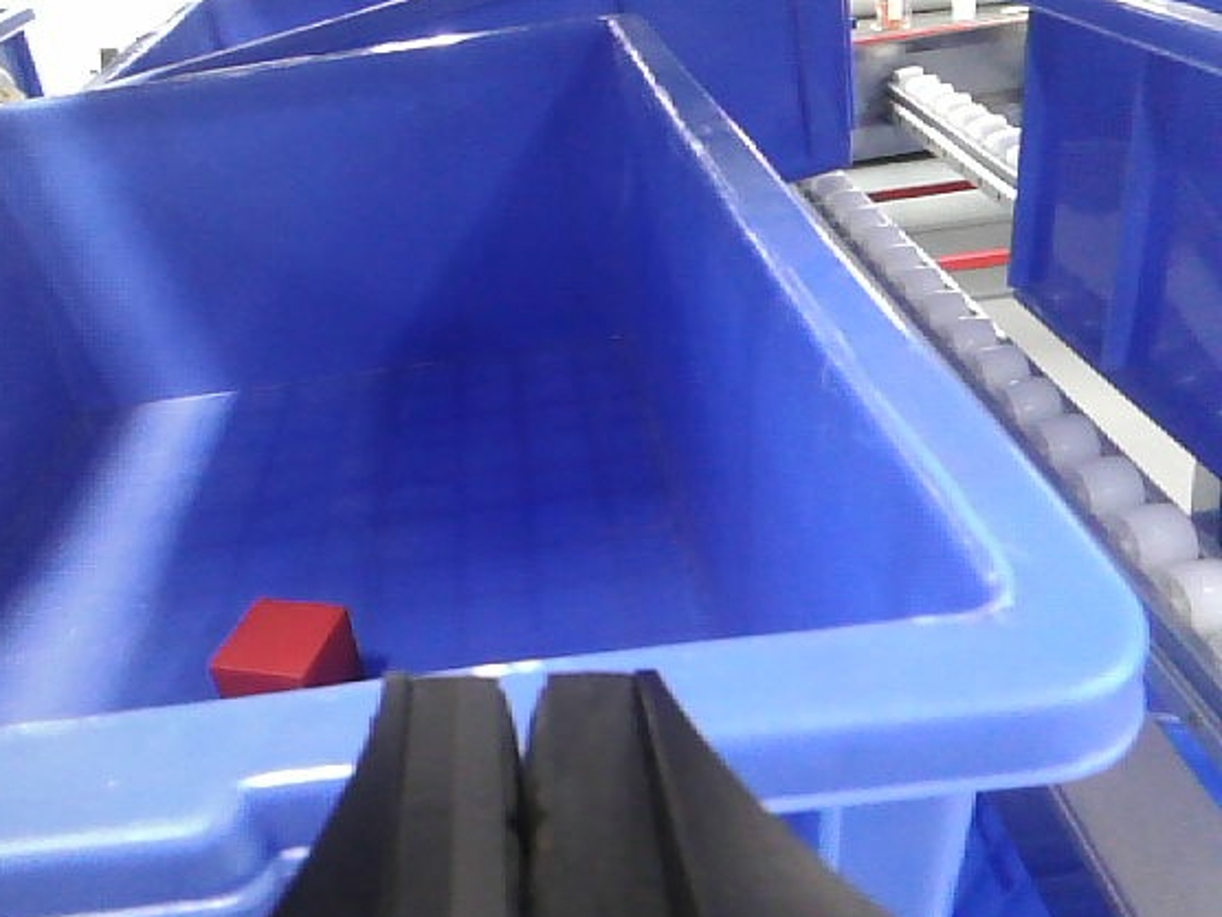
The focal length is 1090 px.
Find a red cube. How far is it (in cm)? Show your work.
Pixel: (286, 643)
Opposite edges: (218, 652), (353, 634)
Span in pixels = sqrt((353 - 218)**2 + (652 - 634)**2) = 136 px
True span ~ 4.5 cm
Distance from the camera = focal length * true span / span in pixels = 1090 * 4.5 / 136 = 36.1 cm
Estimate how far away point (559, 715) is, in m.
0.101
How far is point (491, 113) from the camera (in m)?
0.551
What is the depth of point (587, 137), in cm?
55.4
